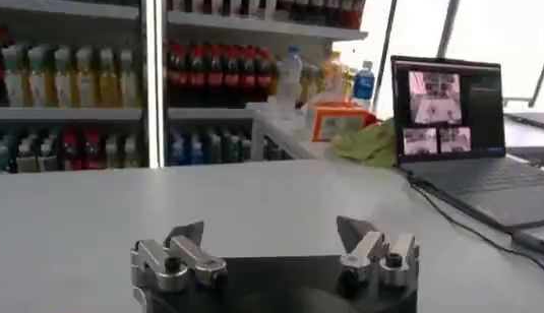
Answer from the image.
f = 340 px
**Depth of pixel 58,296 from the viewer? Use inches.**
12.3

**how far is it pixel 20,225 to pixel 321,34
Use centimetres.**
134.0

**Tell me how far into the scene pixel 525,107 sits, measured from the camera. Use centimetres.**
298.8

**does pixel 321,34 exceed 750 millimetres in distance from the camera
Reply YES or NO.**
YES

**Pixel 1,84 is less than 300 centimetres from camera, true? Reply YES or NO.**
YES

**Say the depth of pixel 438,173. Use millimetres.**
697

